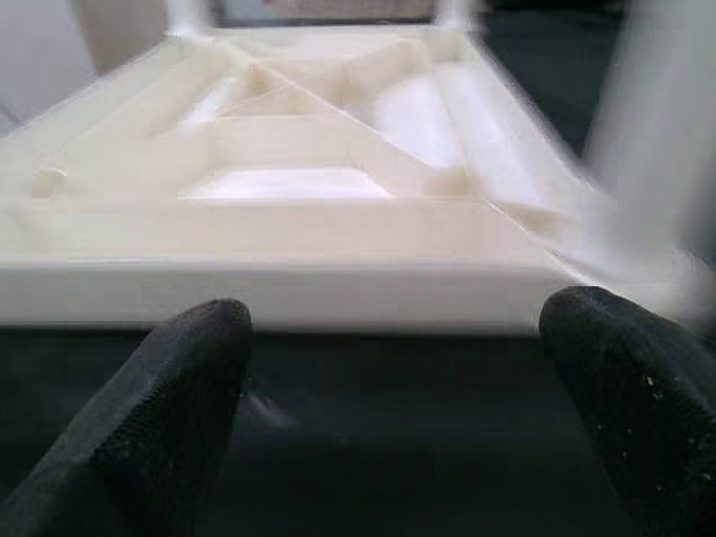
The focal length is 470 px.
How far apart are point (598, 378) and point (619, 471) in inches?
0.58

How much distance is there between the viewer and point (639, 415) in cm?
6.9

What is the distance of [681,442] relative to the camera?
62mm

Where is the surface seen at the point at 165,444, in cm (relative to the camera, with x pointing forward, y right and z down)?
(6.6, -2.7, 2.5)

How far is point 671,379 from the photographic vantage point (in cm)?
6.4

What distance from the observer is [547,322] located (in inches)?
3.93

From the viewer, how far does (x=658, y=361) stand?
67mm

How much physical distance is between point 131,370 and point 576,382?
0.255ft

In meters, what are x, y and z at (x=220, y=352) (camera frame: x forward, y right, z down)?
(0.084, -0.024, 0.015)

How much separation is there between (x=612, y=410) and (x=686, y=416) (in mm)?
16

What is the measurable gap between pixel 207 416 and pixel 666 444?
2.74 inches

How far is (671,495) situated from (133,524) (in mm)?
73

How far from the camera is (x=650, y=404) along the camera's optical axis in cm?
6.7

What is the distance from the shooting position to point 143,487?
6.2 centimetres

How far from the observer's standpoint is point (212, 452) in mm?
79

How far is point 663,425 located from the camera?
65 mm

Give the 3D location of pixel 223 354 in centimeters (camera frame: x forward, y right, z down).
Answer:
(8.5, -2.4, 1.6)
